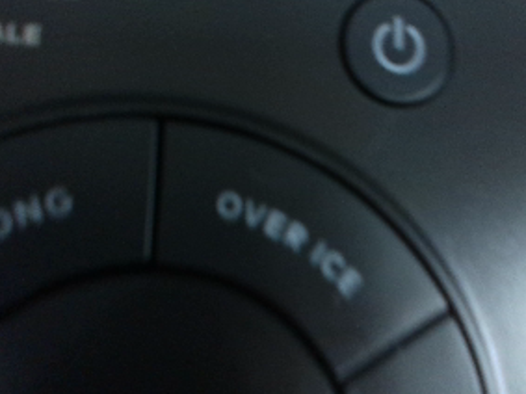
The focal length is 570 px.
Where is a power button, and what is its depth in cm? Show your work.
Location: (396, 38)
Edge pixels: (344, 48), (450, 48)
Size in the image = 450 - 344 = 106 px
Physical size ~ 1.2 cm
Depth = focal length * physical size / size in the image = 570 * 1.2 / 106 = 6.5 cm
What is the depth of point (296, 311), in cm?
5.2
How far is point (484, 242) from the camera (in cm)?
5.8
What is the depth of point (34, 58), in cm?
5.2
